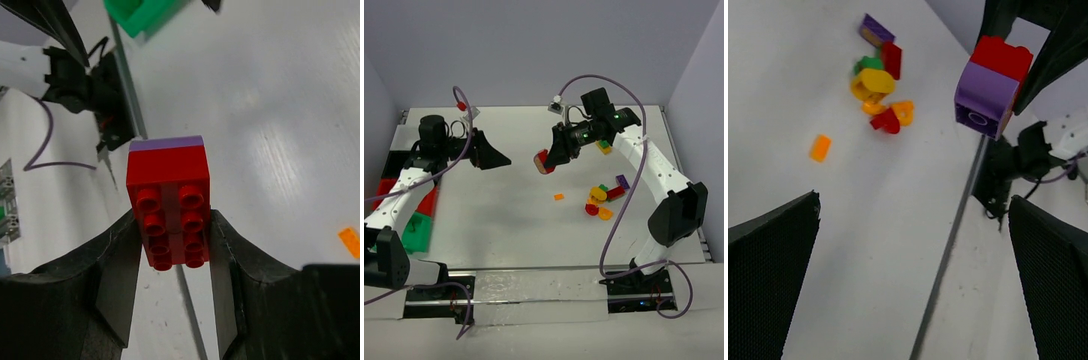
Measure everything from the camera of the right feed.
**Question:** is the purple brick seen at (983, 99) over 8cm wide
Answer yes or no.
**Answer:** no

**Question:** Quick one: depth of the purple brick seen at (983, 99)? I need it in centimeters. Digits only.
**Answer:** 18

